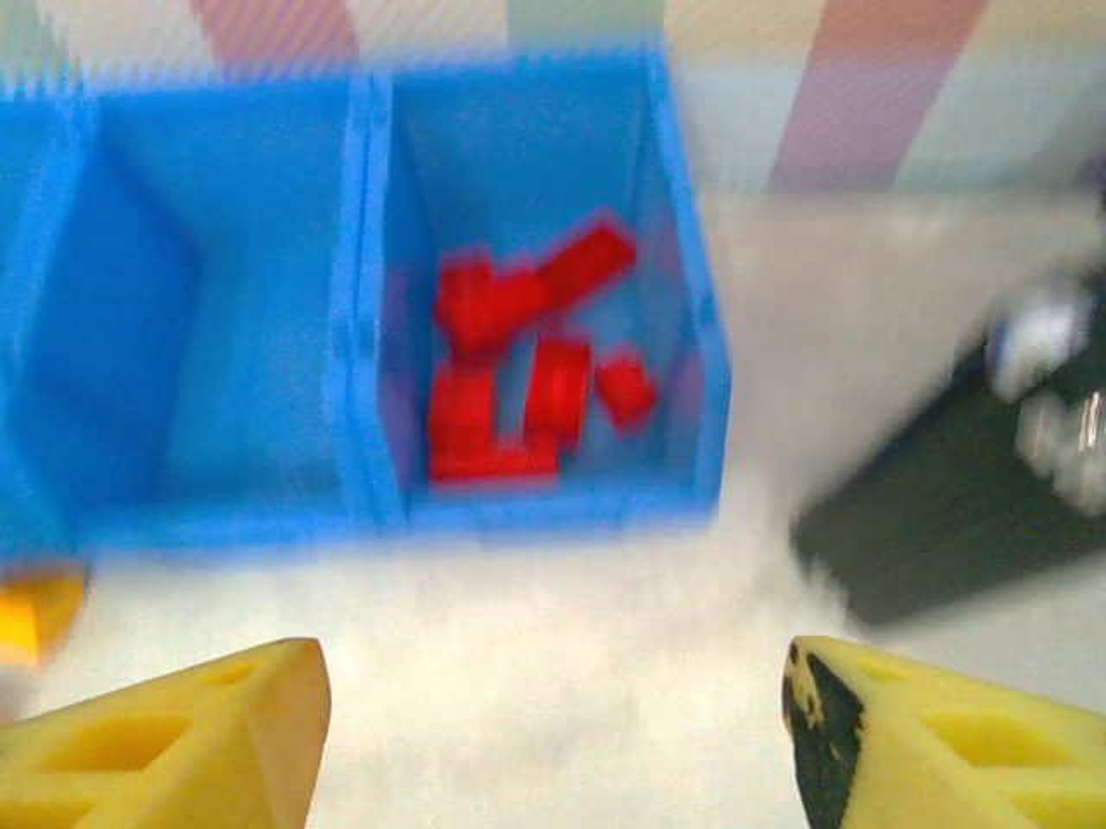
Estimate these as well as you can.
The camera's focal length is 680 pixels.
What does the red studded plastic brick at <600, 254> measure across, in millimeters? I'd put it at 34 mm.
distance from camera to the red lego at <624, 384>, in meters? The depth is 0.36 m.
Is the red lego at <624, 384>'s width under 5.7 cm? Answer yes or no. yes
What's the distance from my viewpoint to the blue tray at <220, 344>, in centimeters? Estimated at 41 cm.
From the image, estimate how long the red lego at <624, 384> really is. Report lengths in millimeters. Roughly 40 mm.
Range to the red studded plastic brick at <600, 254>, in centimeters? 41 cm.
